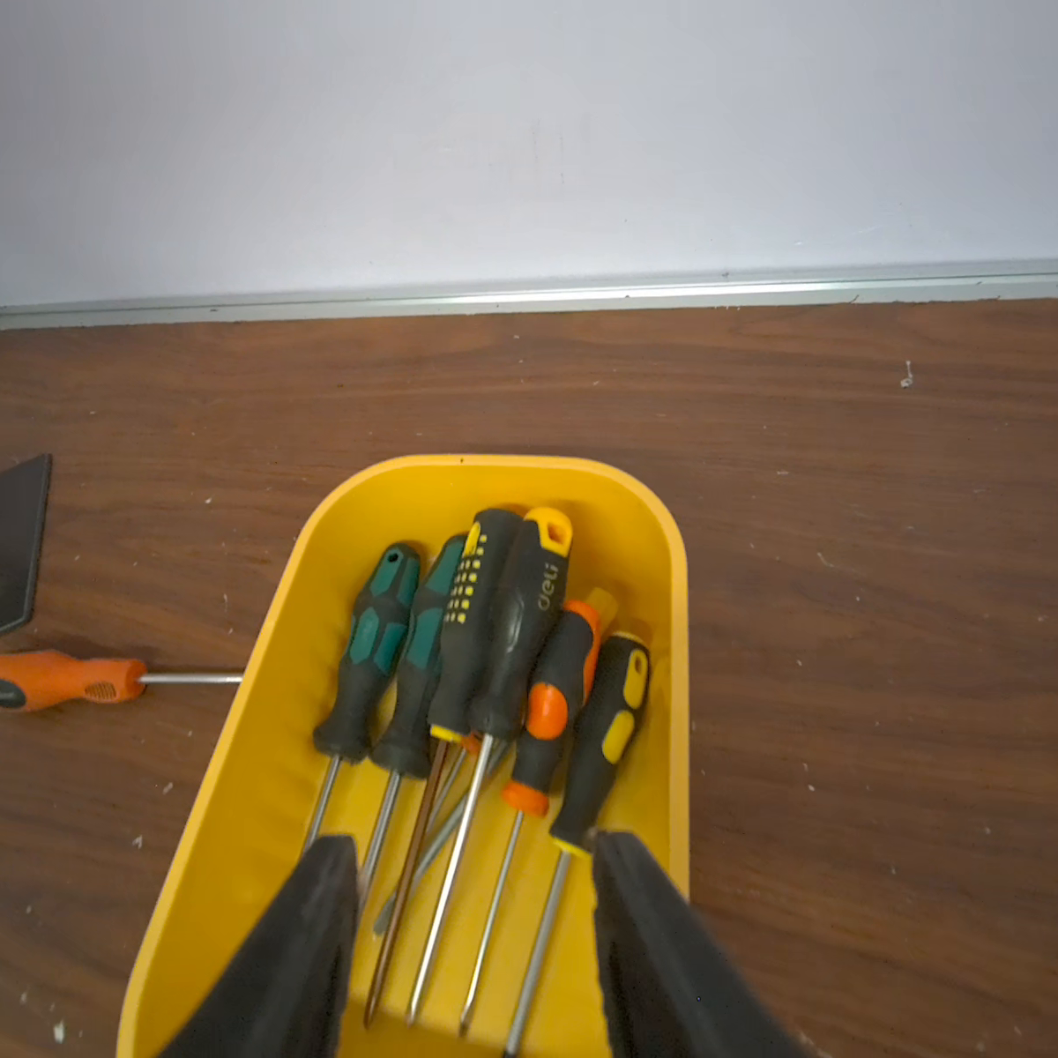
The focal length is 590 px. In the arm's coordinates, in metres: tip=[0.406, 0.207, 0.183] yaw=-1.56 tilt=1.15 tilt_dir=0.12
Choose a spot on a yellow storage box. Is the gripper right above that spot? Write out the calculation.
Yellow storage box: pixel (418, 497)
Spot straight below the gripper: (565, 968)
Gap right in the image ≈ -0.045 m
Gap up in the image ≈ 0.167 m
Image right, in the arm's axes = (cos(yaw), sin(yaw)) = (cos(-1.56), sin(-1.56)) = (0.011, -1.000)
Image up, in the arm's axes = (-sin(yaw), cos(yaw)) = (1.000, 0.011)
Move = gap right · image right + gap up · image up = -0.045 · (0.011, -1.000) + 0.167 · (1.000, 0.011) = (0.167, 0.047) m
Target = tip + move = (0.406, 0.207) + (0.167, 0.047) = (0.573, 0.254) m
Distance to move = √(0.167² + 0.047²) = 0.173 m
Lined up (within 0.02 m)? 0.173 ≥ 0.02, so no
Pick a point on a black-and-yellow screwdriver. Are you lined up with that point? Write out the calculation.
Black-and-yellow screwdriver: pixel (607, 725)
Spot straight below the gripper: (565, 968)
Gap right in the image ≈ 0.026 m
Gap up in the image ≈ 0.074 m
Image right, in the arm's axes = (cos(yaw), sin(yaw)) = (cos(-1.56), sin(-1.56)) = (0.011, -1.000)
Image up, in the arm's axes = (-sin(yaw), cos(yaw)) = (1.000, 0.011)
Move = gap right · image right + gap up · image up = 0.026 · (0.011, -1.000) + 0.074 · (1.000, 0.011) = (0.074, -0.025) m
Target = tip + move = (0.406, 0.207) + (0.074, -0.025) = (0.480, 0.182) m
Distance to move = √(0.074² + (-0.025)²) = 0.078 m
Lined up (within 0.02 m)? 0.078 ≥ 0.02, so no
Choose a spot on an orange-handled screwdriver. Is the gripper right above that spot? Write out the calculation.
Orange-handled screwdriver: pixel (30, 681)
Spot straight below the gripper: (565, 968)
Gap right in the image ≈ -0.268 m
Gap up in the image ≈ 0.116 m
Image right, in the arm's axes = (cos(yaw), sin(yaw)) = (cos(-1.56), sin(-1.56)) = (0.011, -1.000)
Image up, in the arm's axes = (-sin(yaw), cos(yaw)) = (1.000, 0.011)
Move = gap right · image right + gap up · image up = -0.268 · (0.011, -1.000) + 0.116 · (1.000, 0.011) = (0.113, 0.269) m
Target = tip + move = (0.406, 0.207) + (0.113, 0.269) = (0.519, 0.476) m
Distance to move = √(0.113² + 0.269²) = 0.292 m
Lined up (within 0.02 m)? 0.292 ≥ 0.02, so no
